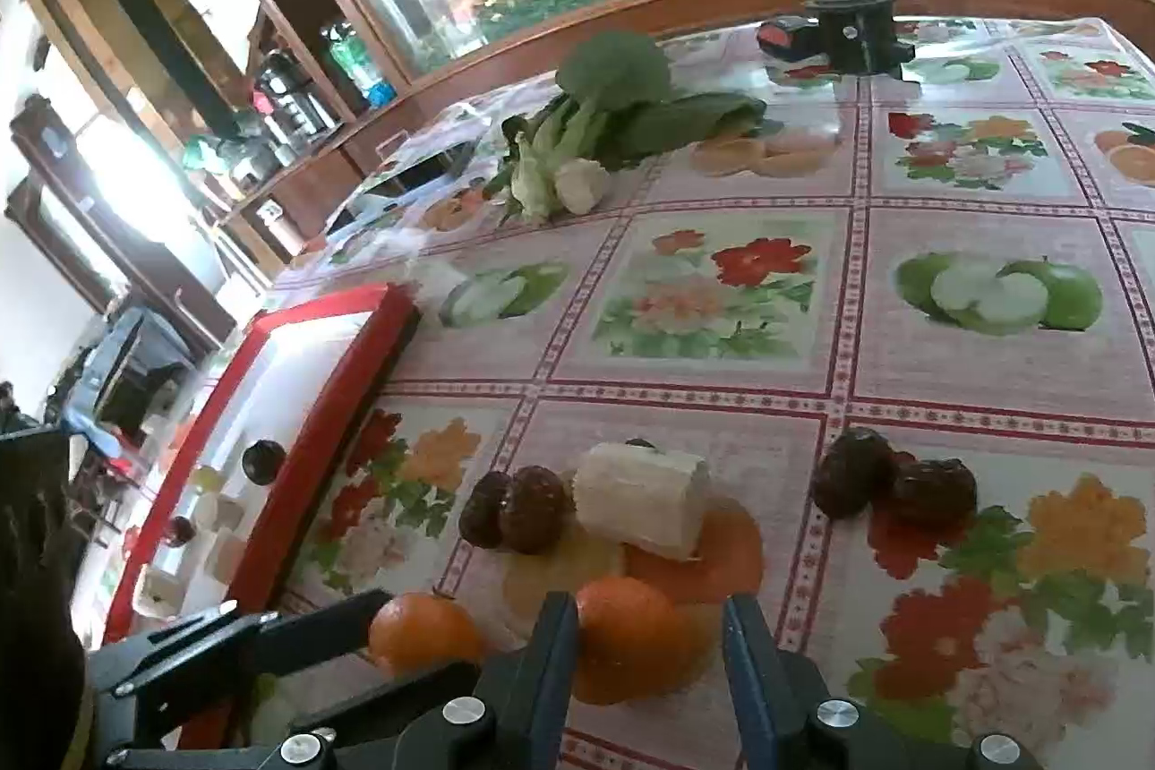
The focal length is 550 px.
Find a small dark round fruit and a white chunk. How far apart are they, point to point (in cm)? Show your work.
Small dark round fruit: pixel (481, 509), depth ≈ 18.3 cm
White chunk: pixel (645, 497), depth ≈ 14.9 cm
Gap in the image plane ≈ 5.6 cm
Depth gap = 18.3 - 14.9 = 3.4 cm
Total distance = √(gap in the image plane² + depth gap²) = √(5.6² + 3.4²) = 6.6 cm
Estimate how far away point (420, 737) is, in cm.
6.9
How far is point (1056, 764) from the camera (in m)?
0.09
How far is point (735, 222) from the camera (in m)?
0.24
